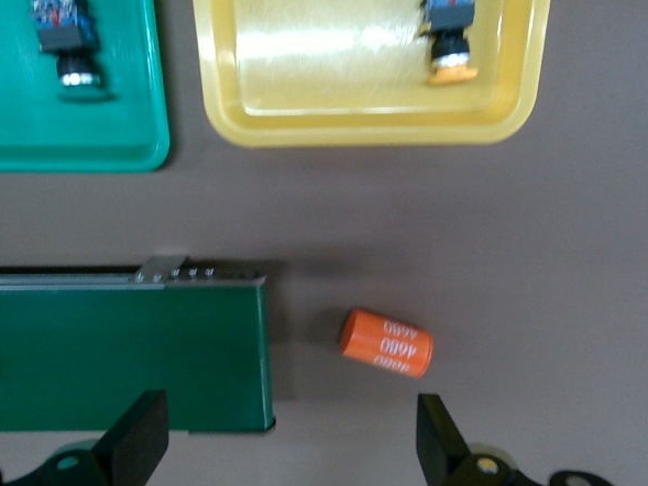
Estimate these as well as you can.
* **the surface at [428, 116] distance from viewpoint:** 36.2 cm
* **the surface at [427, 272] depth value:** 41.6 cm
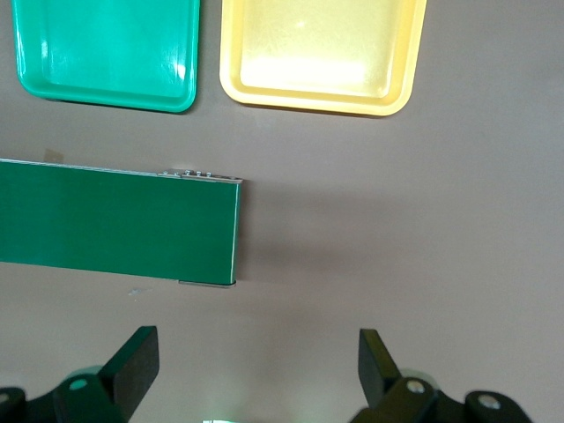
* **the surface at [177, 248] distance from viewpoint:** 48.4 cm
* **the surface at [517, 14] depth value:** 46.1 cm
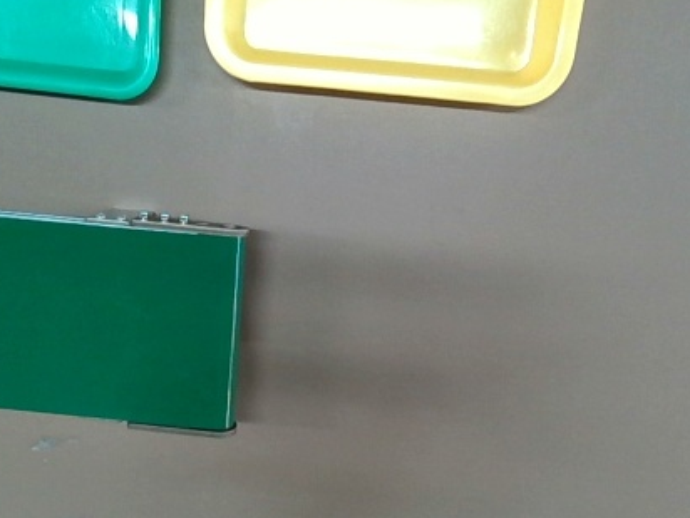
* **the surface at [300, 145] distance from viewpoint:** 51.3 cm
* **the surface at [12, 217] depth value:** 45.6 cm
